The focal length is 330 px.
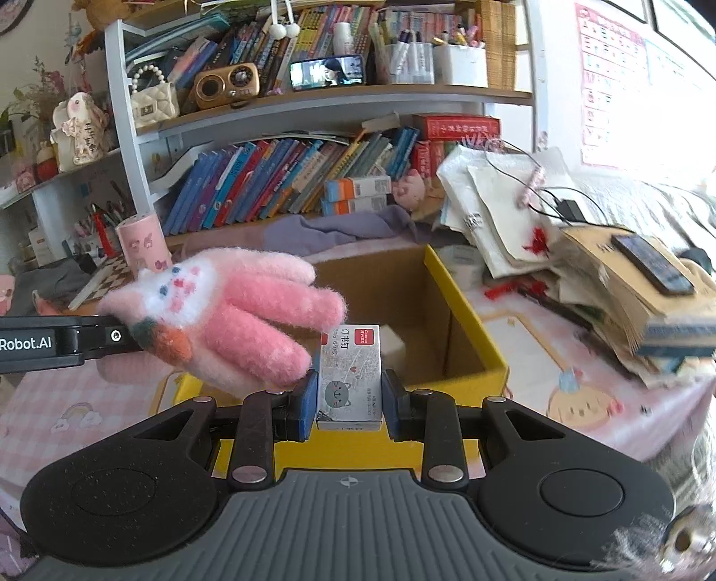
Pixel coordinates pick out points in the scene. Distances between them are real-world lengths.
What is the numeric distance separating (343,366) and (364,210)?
0.626m

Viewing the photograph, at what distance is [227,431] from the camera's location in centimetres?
8.2

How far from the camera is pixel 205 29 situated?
1.579 ft

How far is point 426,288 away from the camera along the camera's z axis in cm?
39.3

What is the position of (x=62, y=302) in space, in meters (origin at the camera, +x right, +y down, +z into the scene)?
(-0.605, 0.012, 0.524)

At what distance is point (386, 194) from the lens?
28.17 inches

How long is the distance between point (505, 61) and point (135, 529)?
0.910m

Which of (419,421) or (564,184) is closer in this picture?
(419,421)

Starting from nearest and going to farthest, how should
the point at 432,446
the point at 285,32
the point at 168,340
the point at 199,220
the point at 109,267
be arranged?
1. the point at 432,446
2. the point at 168,340
3. the point at 285,32
4. the point at 109,267
5. the point at 199,220

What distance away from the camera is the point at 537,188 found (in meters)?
0.533

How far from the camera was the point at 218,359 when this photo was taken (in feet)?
0.450

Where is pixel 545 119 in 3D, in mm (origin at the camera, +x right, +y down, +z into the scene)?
(467, -417, 601)

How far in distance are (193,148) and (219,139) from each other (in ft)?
0.533

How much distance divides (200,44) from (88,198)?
2.185 feet

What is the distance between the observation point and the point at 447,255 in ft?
1.740

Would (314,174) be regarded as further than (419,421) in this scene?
Yes

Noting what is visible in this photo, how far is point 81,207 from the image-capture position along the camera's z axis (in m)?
0.815

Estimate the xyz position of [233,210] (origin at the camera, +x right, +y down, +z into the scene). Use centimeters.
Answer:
(-26.6, -20.5, 74.0)

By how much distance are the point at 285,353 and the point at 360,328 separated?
0.113 ft

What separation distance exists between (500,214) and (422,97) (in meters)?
0.371

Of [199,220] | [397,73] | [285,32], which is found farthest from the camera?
[199,220]

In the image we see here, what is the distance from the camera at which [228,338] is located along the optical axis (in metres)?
0.134

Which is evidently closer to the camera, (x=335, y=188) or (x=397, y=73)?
(x=397, y=73)
